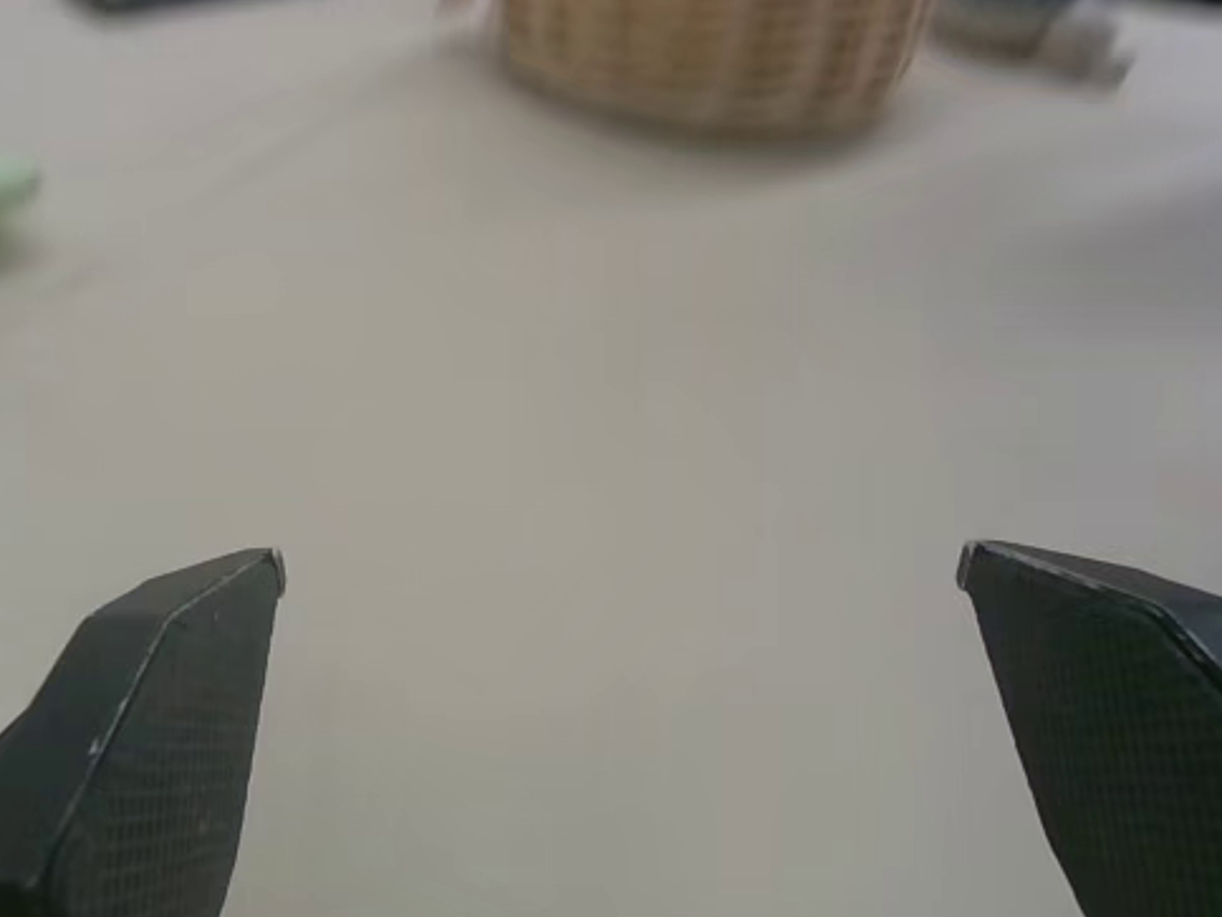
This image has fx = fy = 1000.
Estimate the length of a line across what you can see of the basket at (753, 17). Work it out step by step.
Actual span ~ 18.9 cm
Endpoints: (496, 17), (927, 17)
Span in the image = 927 - 496 = 431 px
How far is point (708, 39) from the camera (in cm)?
40.4
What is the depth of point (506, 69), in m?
0.481
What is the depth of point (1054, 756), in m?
0.086
